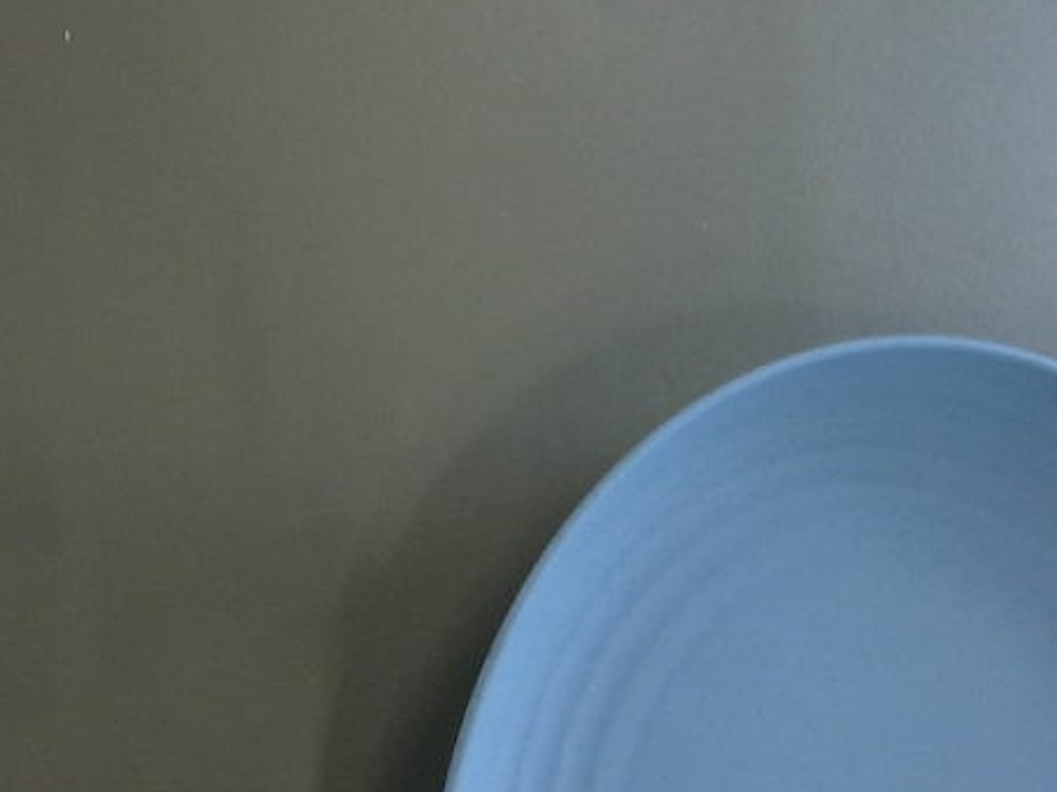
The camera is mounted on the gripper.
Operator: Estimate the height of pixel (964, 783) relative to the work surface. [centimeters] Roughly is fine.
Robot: 0 cm
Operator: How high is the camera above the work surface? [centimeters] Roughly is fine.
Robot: 23 cm
